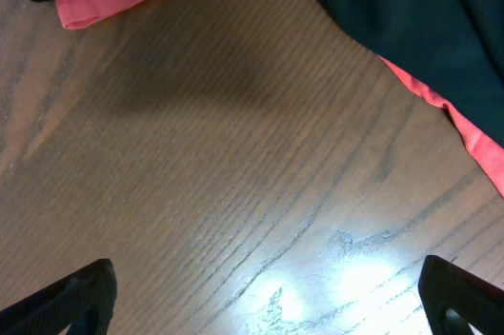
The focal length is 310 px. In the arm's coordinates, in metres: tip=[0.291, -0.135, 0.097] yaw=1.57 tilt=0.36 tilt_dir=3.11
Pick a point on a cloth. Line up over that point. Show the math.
Cloth: pixel (484, 49)
Going straight down, the gripper lands at: (263, 212)
Error right in the image ~ 0.130 m
Error up in the image ~ 0.101 m
Image right, in the arm's axes = (cos(yaw), sin(yaw)) = (cos(1.57), sin(1.57)) = (0.001, 1.000)
Image up, in the arm's axes = (-sin(yaw), cos(yaw)) = (-1.000, 0.001)
Move = error right * image right + error up * image up = 0.130 * (0.001, 1.000) + 0.101 * (-1.000, 0.001) = (-0.101, 0.130) m
New position = tip + move = (0.291, -0.135) + (-0.101, 0.130) = (0.190, -0.005) m
Length of the move = sqrt((-0.101)**2 + 0.130**2) = 0.165 m
Lined up to begin with (within 0.02 m)? 0.165 >= 0.02, so no
